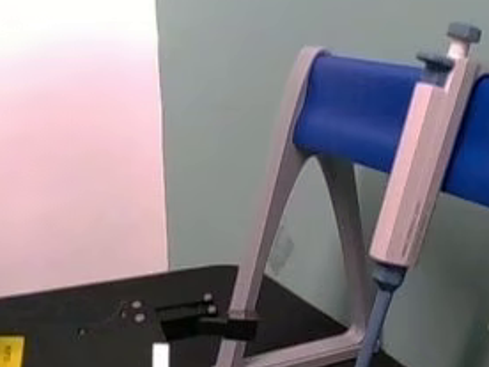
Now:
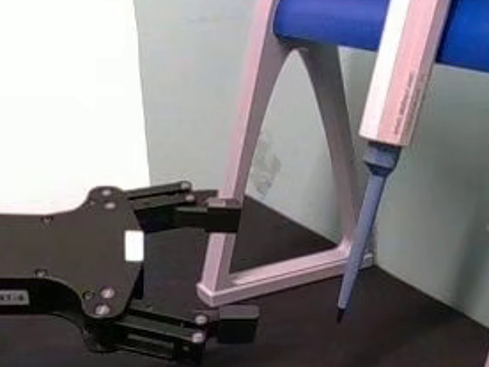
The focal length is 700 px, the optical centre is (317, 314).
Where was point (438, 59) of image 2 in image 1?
[443, 189]
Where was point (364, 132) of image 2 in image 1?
[374, 251]
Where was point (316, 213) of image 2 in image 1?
[327, 295]
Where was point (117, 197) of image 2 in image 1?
[146, 309]
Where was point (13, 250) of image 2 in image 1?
[51, 362]
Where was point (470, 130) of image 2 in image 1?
[474, 236]
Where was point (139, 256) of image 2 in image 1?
out of view
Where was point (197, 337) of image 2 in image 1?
out of view
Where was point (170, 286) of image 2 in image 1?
out of view
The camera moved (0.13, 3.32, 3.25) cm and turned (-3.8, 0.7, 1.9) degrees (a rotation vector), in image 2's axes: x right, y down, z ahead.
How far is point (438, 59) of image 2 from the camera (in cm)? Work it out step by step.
Same point in image 1: (443, 189)
Lens distortion: small
Without the rotation = (443, 189) rotated by (3.8, -0.7, -1.9) degrees = (431, 137)
Disparity in y = 137 − 59 = 78 px
Pixels from centre = 137 − 314 = -177 px
Depth = (focal length × move down − pixels from centre × move ahead) ÷ disparity = (700 × 3.32 − (-177) × 3.25) ÷ 78 = (2324 − (-575.25)) ÷ 78 = 2899.25 ÷ 78 = 37.2 cm
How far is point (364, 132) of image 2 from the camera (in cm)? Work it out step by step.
Same point in image 1: (374, 251)
Lens distortion: small
Without the rotation = (374, 251) rotated by (3.8, -0.7, -1.9) degrees = (363, 202)
Disparity in y = 202 − 132 = 70 px
Pixels from centre = 202 − 314 = -112 px
Depth = (focal length × move down − pixels from centre × move ahead) ÷ disparity = (700 × 3.32 − (-112) × 3.25) ÷ 70 = (2324 − (-364)) ÷ 70 = 2688 ÷ 70 = 38.4 cm
